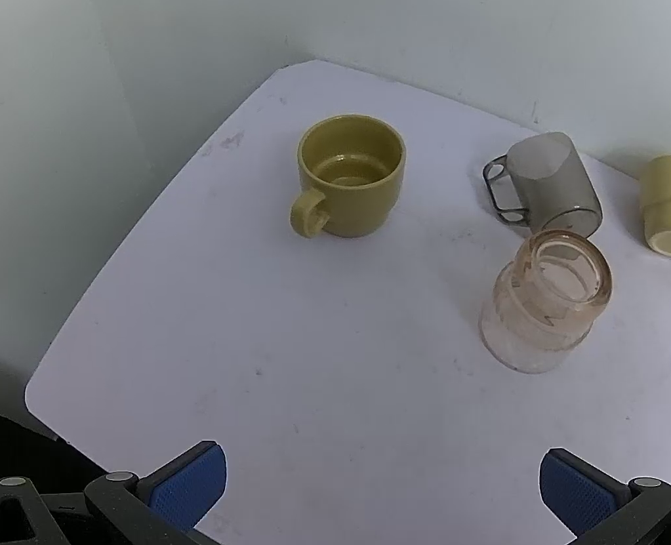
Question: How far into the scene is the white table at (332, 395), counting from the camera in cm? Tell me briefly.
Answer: The depth is 36 centimetres.

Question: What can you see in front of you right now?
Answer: I see a white table against a pale wall with an olive-yellow mug, a see-through grey cup, a clear pinkish tumbler and part of a yellowish object at the right edge, with my two gripper fingers below.

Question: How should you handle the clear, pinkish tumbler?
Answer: Grip it gently around its sides and lift it slowly, as it may be breakable and slippery.

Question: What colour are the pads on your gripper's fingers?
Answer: Dark blue

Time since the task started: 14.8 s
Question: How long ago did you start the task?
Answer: I started the task 14.8 seconds ago.

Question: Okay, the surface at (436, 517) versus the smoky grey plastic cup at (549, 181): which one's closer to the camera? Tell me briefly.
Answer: The surface at (436, 517), it seems.

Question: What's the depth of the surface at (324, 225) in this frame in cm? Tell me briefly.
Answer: That's 40 centimetres.

